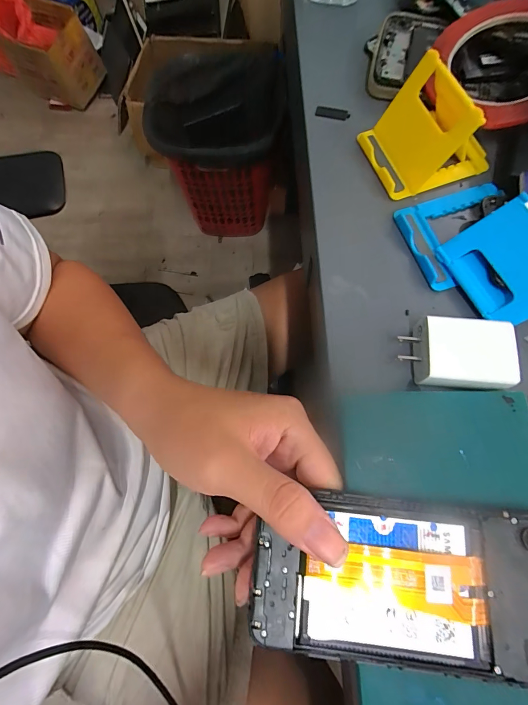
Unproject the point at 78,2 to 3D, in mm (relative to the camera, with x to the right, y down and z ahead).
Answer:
(-671, -1261, 1207)

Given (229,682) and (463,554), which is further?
(229,682)

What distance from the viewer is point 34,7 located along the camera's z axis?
1.161m

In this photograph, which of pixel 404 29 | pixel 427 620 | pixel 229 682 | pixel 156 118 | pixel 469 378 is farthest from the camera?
pixel 156 118

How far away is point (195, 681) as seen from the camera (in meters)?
0.341

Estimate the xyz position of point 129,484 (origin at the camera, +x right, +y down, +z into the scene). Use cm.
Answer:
(-13.5, 13.2, 33.5)

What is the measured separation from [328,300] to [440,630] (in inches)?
7.46

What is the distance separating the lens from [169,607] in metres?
0.366

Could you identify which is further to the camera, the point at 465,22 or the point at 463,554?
the point at 465,22

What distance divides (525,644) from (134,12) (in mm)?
1729

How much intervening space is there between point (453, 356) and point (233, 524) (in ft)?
0.562

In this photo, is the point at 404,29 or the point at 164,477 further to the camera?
the point at 164,477

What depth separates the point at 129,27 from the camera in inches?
48.12

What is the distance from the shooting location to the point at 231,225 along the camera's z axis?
3.394ft

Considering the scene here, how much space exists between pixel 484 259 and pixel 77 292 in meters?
0.332

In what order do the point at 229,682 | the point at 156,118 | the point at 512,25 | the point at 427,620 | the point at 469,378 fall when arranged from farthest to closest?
the point at 156,118
the point at 229,682
the point at 512,25
the point at 469,378
the point at 427,620

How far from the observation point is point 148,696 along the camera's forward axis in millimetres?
333

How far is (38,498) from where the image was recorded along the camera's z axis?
24.2cm

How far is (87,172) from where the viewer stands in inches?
45.66

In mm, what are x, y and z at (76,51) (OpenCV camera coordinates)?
(-664, -1067, 1186)

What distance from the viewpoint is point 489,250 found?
22.3cm

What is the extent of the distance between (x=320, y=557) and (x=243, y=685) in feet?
1.088
